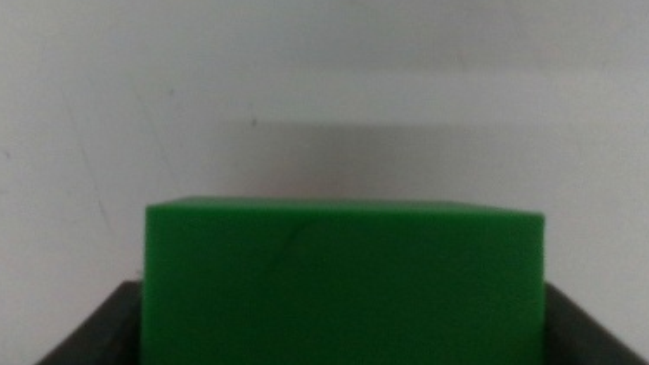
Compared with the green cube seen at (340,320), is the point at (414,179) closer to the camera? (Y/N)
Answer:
N.
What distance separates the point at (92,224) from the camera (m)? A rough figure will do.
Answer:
0.25 meters.
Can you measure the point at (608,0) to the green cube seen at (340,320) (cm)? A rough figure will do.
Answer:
20 centimeters.
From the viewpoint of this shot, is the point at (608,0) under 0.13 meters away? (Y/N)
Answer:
N.
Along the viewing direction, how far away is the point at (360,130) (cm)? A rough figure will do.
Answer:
25 centimeters.
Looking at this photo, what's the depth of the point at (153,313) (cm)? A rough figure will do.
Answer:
10 centimeters.
